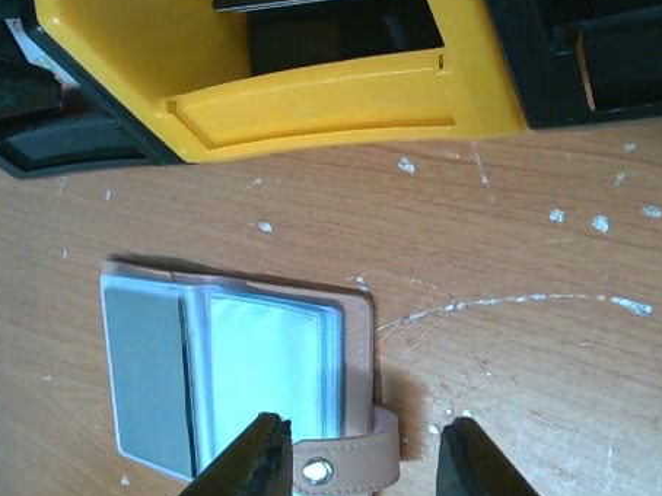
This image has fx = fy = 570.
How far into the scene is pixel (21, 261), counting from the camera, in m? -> The depth is 0.347 meters.
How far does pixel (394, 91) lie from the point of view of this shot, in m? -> The camera is 0.144 meters from pixel (394, 91).
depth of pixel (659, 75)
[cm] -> 11.2 centimeters or so.
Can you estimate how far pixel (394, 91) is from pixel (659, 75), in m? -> Looks like 0.061 meters.
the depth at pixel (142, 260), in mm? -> Maybe 281 millimeters.
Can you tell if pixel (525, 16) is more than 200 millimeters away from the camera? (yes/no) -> No.
